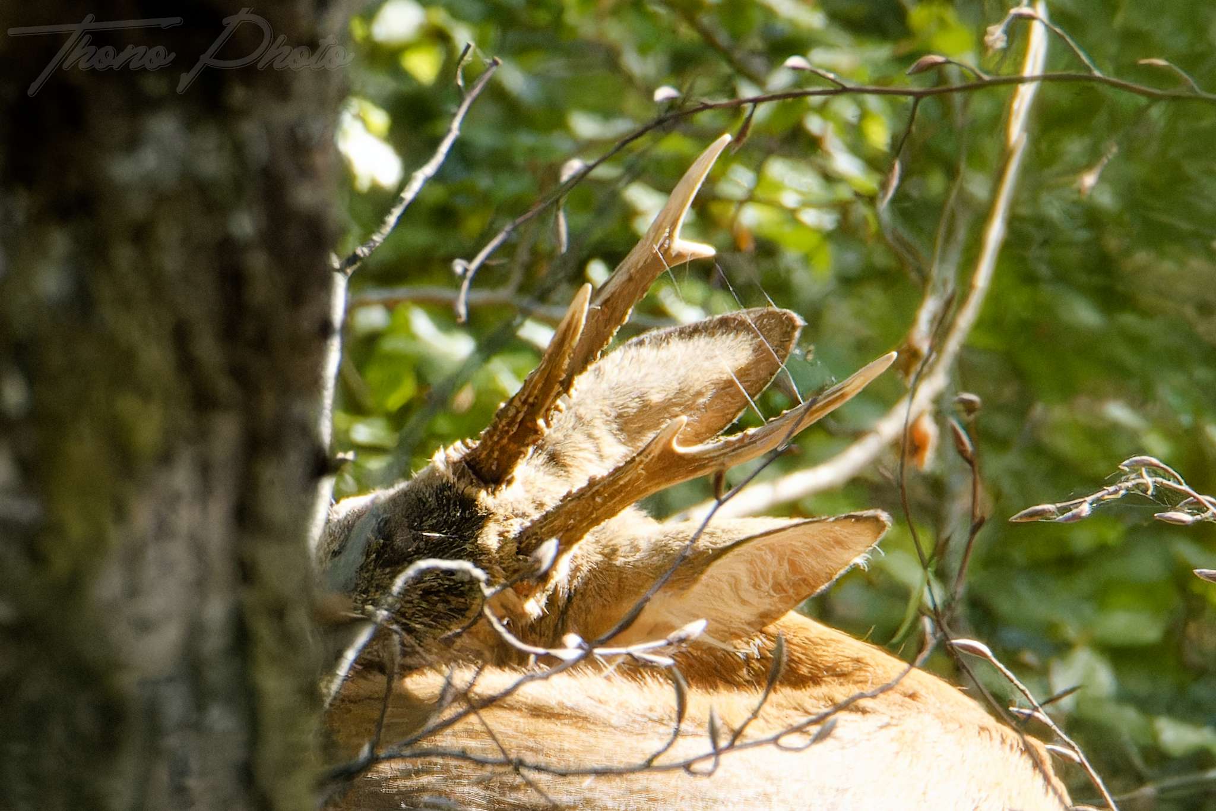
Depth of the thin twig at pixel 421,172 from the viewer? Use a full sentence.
The thin twig at pixel 421,172 appears at a camera distance of 78.6 cm.
